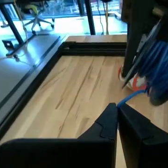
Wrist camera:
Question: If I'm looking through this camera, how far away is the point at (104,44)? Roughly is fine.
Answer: ~606 millimeters

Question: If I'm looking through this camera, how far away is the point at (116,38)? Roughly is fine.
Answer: ~642 millimeters

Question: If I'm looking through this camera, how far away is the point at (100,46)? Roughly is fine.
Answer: ~612 millimeters

